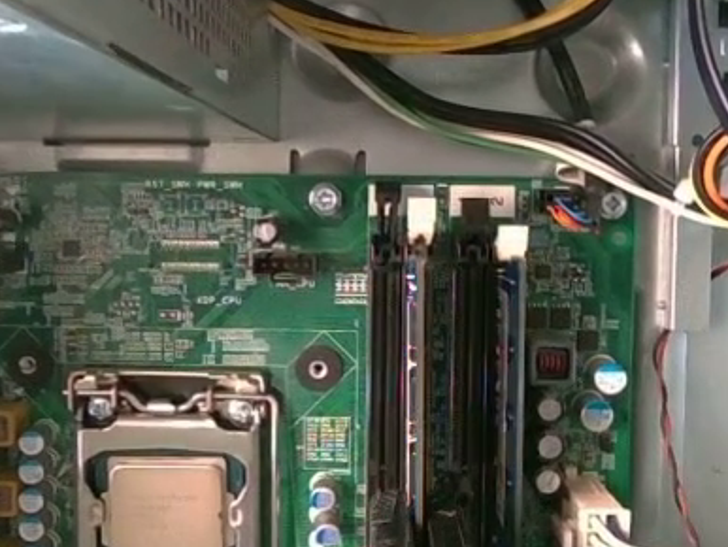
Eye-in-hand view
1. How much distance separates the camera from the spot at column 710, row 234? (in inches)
7.6 in.
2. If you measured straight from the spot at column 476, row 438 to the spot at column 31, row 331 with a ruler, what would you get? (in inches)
4.5 in.
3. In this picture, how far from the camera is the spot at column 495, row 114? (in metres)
0.185 m.
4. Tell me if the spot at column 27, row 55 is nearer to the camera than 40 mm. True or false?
False.
